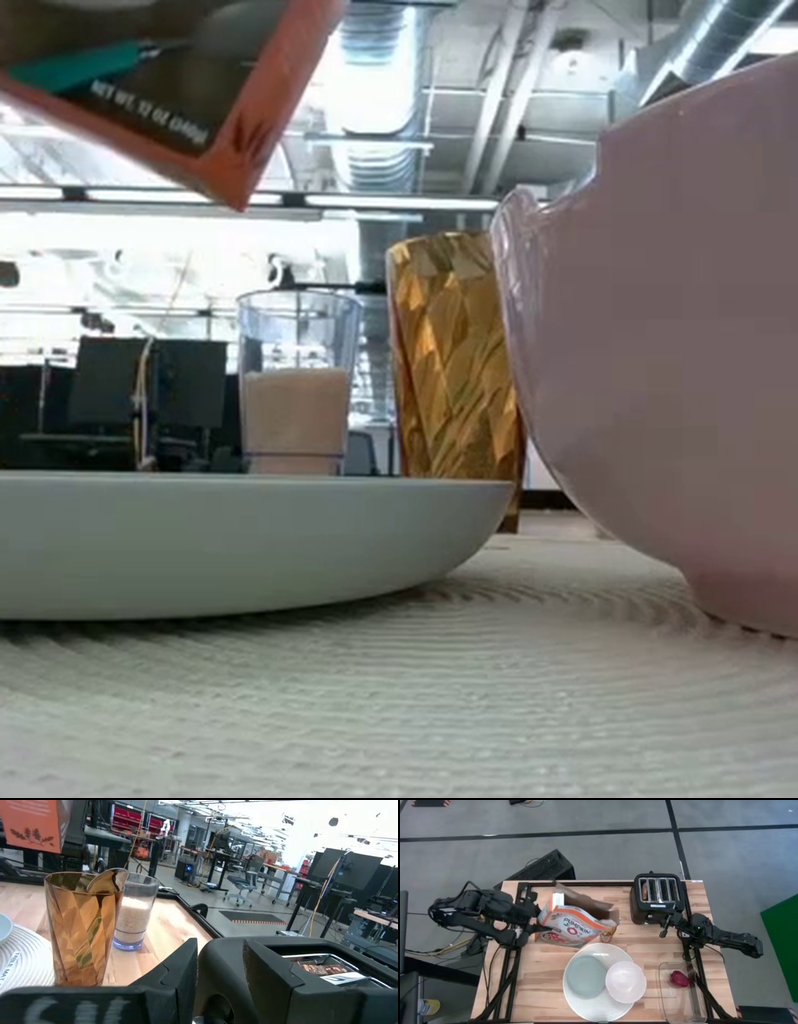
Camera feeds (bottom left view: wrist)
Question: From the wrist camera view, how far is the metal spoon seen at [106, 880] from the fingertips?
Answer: about 20.3 centimetres

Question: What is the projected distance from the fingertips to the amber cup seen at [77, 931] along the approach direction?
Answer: about 11.9 centimetres

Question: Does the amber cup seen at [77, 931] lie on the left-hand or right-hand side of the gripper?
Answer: left

